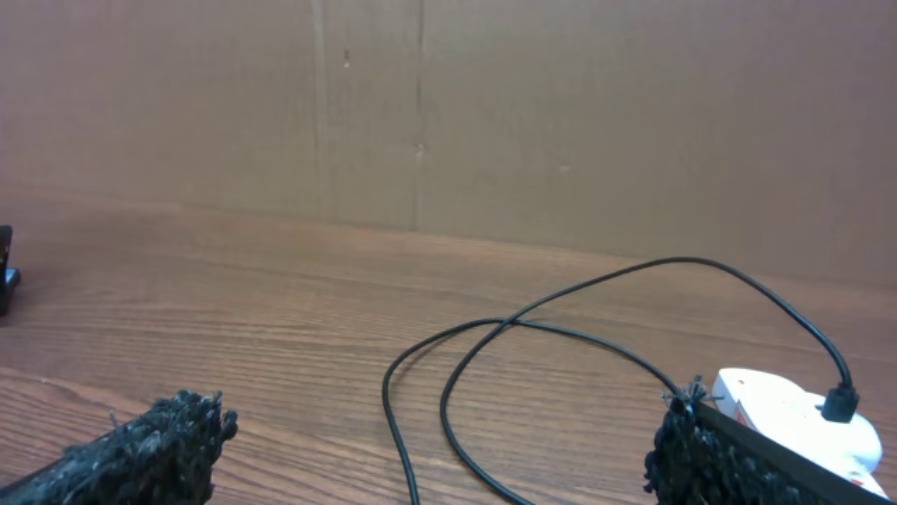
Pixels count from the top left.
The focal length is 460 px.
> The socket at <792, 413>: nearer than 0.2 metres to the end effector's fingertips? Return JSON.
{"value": false}
